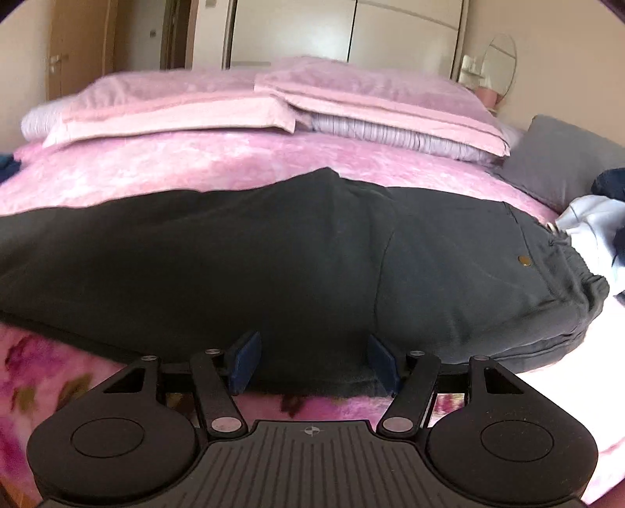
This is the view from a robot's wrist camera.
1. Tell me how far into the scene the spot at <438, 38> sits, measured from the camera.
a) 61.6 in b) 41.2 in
a) 61.6 in
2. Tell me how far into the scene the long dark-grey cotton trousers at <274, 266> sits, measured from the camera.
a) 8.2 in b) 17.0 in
a) 8.2 in
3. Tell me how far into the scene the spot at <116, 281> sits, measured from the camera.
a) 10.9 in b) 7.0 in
b) 7.0 in
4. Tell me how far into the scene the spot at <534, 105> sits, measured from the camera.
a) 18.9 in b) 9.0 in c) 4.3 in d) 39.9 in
d) 39.9 in
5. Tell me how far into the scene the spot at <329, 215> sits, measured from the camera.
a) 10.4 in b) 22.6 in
a) 10.4 in
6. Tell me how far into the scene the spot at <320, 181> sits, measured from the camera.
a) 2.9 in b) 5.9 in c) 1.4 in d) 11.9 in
d) 11.9 in
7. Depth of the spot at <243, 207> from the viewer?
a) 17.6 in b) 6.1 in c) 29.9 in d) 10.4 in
d) 10.4 in
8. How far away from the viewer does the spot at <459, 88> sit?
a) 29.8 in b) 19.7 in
a) 29.8 in
